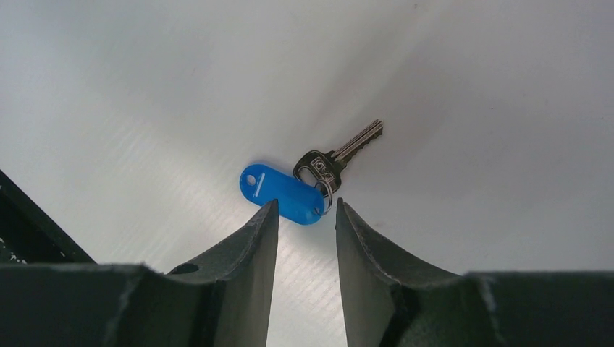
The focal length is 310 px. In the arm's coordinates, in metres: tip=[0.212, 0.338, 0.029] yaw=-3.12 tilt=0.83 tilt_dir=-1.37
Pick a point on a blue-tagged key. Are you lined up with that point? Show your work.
Blue-tagged key: pixel (265, 184)
Going straight down, the gripper lands at: (312, 203)
Offset right in the image ≈ -0.026 m
Offset up in the image ≈ 0.010 m
Image right, in the arm's axes = (cos(yaw), sin(yaw)) = (cos(-3.12), sin(-3.12)) = (-1.000, -0.022)
Image up, in the arm's axes = (-sin(yaw), cos(yaw)) = (0.022, -1.000)
Move = offset right × image right + offset up × image up = -0.026 × (-1.000, -0.022) + 0.010 × (0.022, -1.000) = (0.026, -0.009) m
Goal = tip + move = (0.212, 0.338) + (0.026, -0.009) = (0.238, 0.329) m
Length of the move = √(0.026² + (-0.009)²) = 0.028 m
Lined up (within 0.02 m)? 0.028 ≥ 0.02, so no
